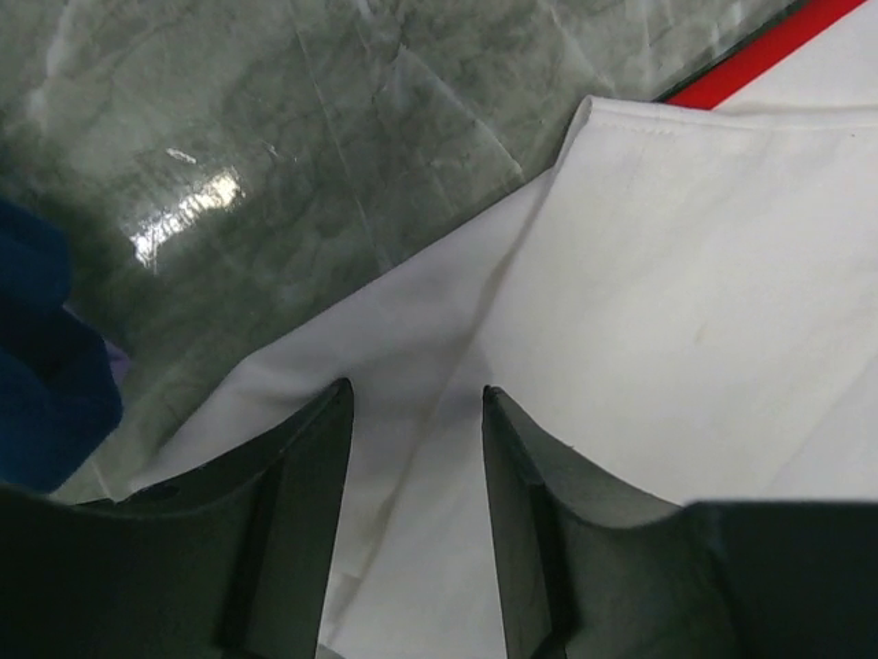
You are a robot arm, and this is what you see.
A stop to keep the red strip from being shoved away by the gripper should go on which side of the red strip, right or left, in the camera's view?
right

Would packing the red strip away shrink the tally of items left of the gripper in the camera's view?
no

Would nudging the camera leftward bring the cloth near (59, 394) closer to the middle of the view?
yes

